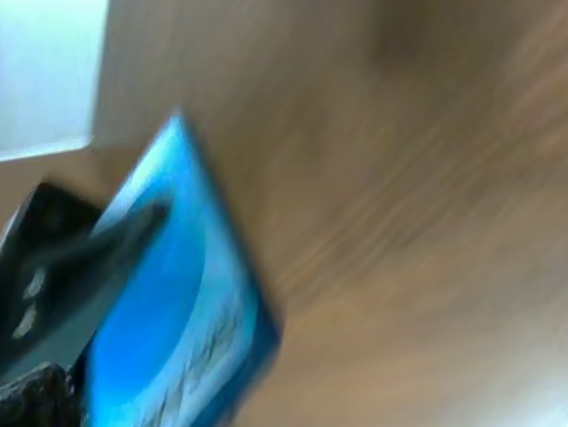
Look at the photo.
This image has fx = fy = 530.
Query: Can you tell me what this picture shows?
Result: A blurry close-up shows a blue box-like object beside black gripper parts, over a brown surface with a pale object in the top left corner.
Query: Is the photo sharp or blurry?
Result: Very blurry
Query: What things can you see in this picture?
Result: A blue box-like object, black gripper parts, a pale object, a brown surface
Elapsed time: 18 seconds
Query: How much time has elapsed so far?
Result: 18 seconds
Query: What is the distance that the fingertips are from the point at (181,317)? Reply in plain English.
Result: Roughly 74 millimetres.
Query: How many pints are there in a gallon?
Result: 8 pints
